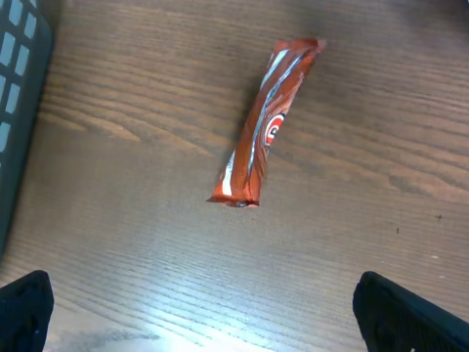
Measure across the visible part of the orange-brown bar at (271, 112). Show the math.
Actual size ≈ 17.2 cm
Edge pixels: (232, 205), (304, 39)
Apparent size = √((304 - 232)² + (205 - 39)²) = 181 px
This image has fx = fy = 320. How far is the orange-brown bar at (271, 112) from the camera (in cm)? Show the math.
Distance from the camera = focal length × actual size / apparent size = 320 × 17.2 / 181 = 30.4 cm
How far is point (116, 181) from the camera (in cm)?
32.8
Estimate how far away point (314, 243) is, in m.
0.299
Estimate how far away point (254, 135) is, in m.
0.281
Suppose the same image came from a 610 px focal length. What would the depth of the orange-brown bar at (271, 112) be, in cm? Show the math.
Distance from the camera = focal length × actual size / apparent size = 610 × 17.2 / 181 = 58.0 cm
